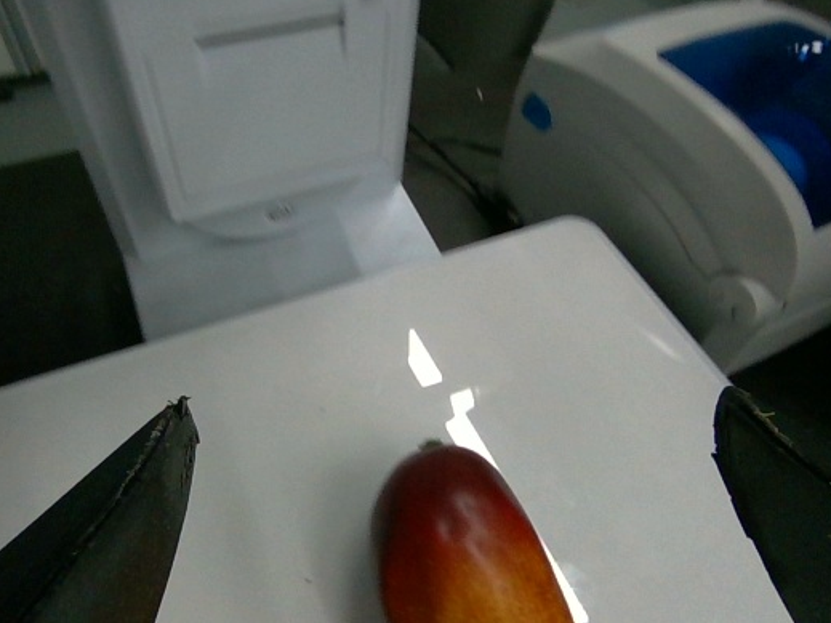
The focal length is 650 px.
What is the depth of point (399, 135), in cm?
34.9
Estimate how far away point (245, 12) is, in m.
0.268
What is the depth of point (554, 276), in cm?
38.7
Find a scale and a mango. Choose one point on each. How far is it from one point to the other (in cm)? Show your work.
Scale: at (266, 412), depth: about 32.6 cm
Mango: at (471, 548), depth: about 21.9 cm
Difference across the image: about 9.3 cm
Depth difference = 32.6 - 21.9 = 10.7 cm
Distance = sqrt(difference across the image^2 + depth difference^2) = sqrt(9.3^2 + 10.7^2) = 14.2 cm
